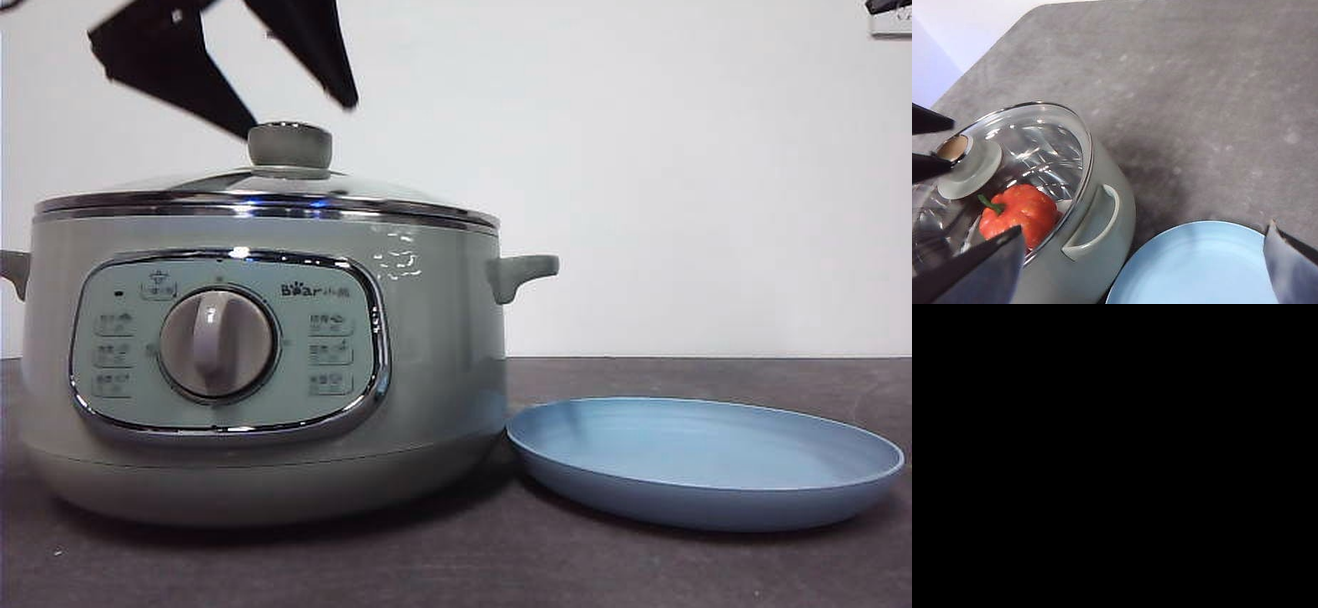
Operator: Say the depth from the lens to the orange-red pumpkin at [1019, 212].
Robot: Roughly 407 mm.
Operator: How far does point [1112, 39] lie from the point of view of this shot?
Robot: Roughly 771 mm.
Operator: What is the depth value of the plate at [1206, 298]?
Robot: Roughly 368 mm.
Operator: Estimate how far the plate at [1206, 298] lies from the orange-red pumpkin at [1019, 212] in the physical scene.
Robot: Roughly 211 mm.
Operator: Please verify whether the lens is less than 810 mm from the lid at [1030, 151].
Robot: Yes.
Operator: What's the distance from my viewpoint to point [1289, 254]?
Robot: Roughly 107 mm.
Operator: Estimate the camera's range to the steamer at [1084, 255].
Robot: Roughly 333 mm.
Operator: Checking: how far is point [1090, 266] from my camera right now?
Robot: Roughly 358 mm.
